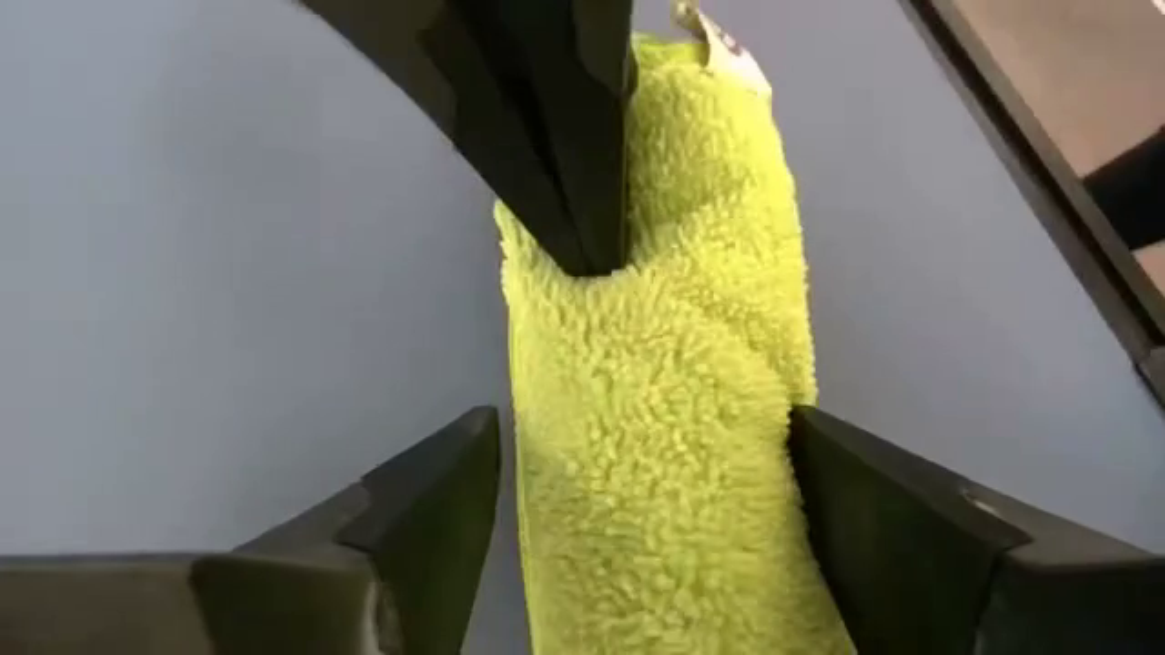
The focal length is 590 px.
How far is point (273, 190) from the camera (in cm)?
14.1
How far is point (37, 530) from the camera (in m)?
0.115
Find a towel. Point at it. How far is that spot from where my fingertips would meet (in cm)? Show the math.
Where the fingertips would meet: at (642, 435), depth ≈ 11.0 cm
Towel: at (658, 419), depth ≈ 10.0 cm
Ahead = object depth - fingertip depth = 10.0 - 11.0 = -1.0 cm
Right of the fingertips ≈ 0.2 cm
Down from the fingertips ≈ -0.4 cm
Distance = √(ahead² + right² + down²) = √((-1.0)² + 0.2² + (-0.4)²) = 1.1 cm
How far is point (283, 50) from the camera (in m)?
0.156
